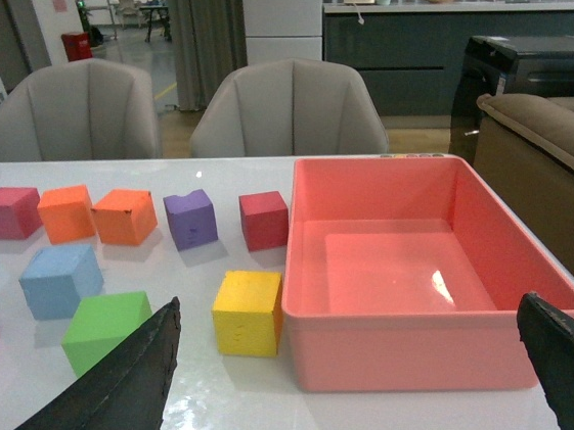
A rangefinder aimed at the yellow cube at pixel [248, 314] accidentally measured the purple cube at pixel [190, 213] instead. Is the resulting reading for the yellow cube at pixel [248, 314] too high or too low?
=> Too high.
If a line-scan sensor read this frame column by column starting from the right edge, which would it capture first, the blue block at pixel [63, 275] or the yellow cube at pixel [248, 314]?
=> The yellow cube.
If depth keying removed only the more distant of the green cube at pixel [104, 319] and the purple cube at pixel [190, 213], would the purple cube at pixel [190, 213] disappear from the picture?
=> Yes.
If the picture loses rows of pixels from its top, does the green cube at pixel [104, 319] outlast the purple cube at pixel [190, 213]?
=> Yes.
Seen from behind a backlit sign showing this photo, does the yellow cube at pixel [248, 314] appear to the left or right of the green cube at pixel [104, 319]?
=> Left.
